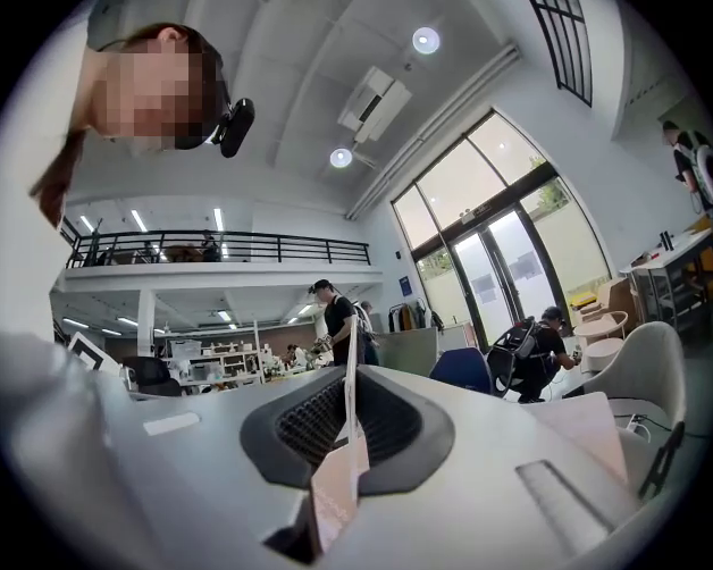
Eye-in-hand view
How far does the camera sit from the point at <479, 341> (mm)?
Close to 2907 millimeters.
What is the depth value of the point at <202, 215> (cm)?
It's about 417.8 centimeters away.
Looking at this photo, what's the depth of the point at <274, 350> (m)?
6.557 meters from the camera.
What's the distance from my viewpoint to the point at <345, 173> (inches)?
The camera is 191.5 inches from the point at <345, 173>.
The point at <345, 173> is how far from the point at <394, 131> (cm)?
Around 195.2 centimeters, point to point.
